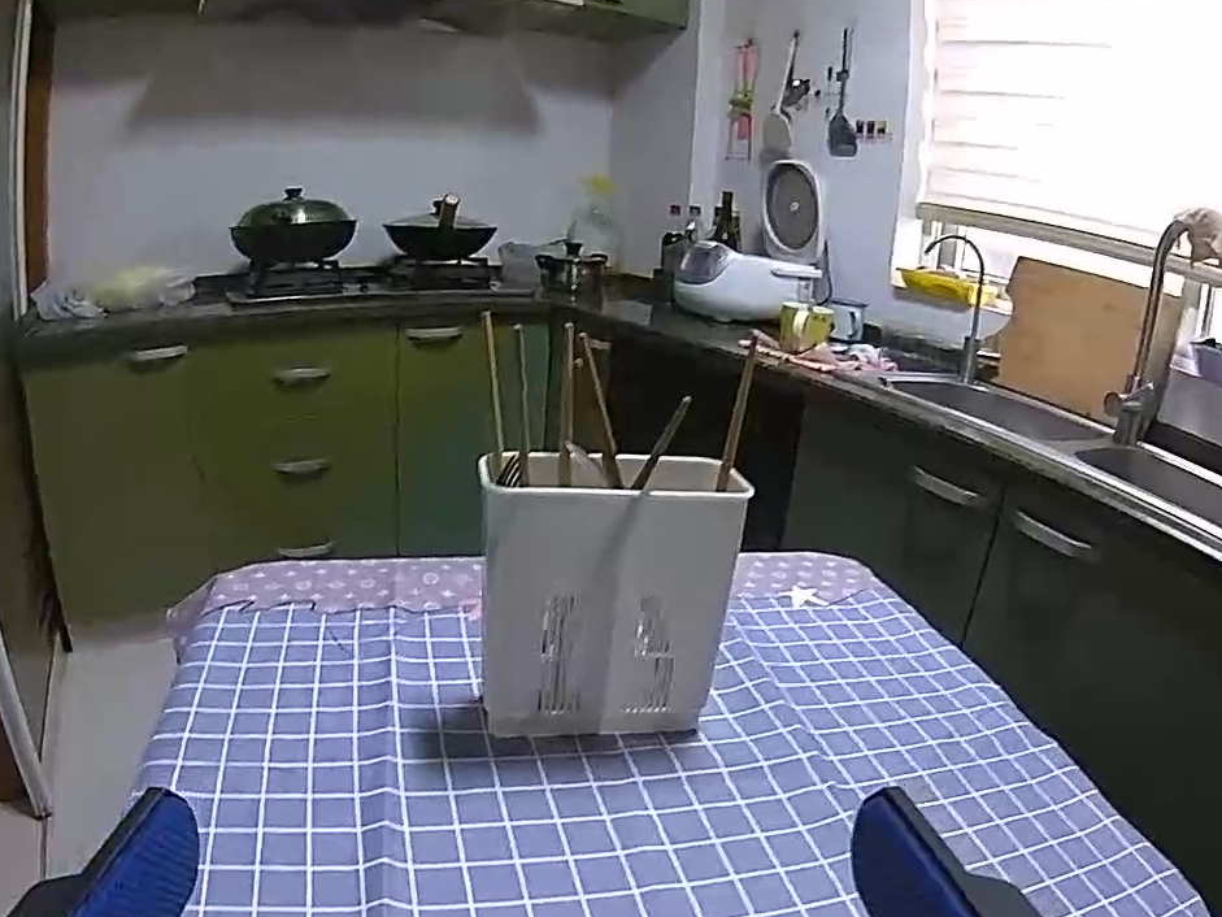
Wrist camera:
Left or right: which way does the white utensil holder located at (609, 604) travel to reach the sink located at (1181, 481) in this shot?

right

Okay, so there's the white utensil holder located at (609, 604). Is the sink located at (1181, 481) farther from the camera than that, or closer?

farther

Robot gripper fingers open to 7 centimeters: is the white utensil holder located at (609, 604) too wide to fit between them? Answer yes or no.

Yes

